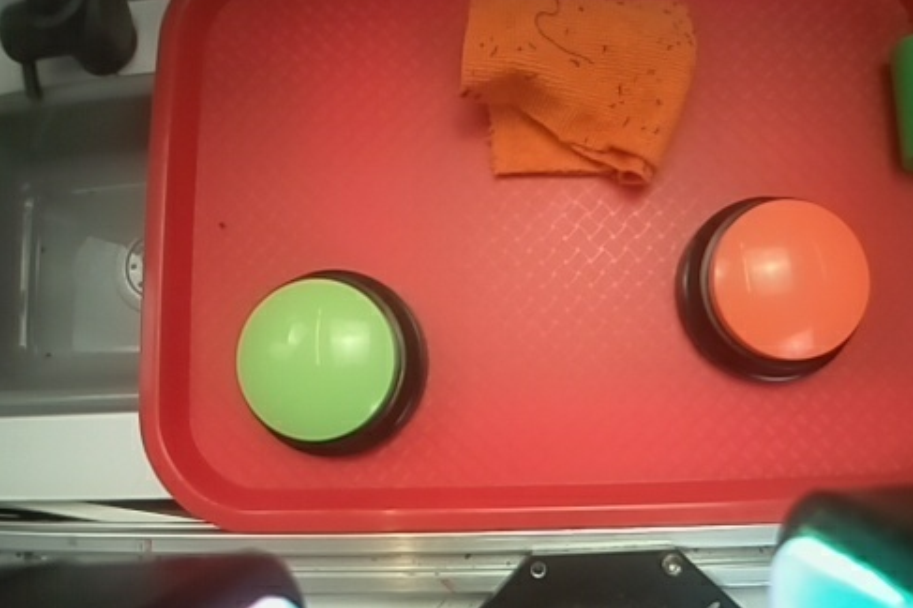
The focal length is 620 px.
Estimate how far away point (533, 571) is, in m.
0.273
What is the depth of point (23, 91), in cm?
30.0
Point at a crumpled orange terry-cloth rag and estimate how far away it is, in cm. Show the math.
Location: (582, 85)
Endpoints: (462, 79), (686, 94)
Size in the image = sqrt((686 - 462)**2 + (94 - 79)**2) = 225 px
True size ~ 10.0 cm
Depth = focal length * true size / size in the image = 620 * 10.0 / 225 = 27.6 cm
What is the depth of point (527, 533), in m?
0.285
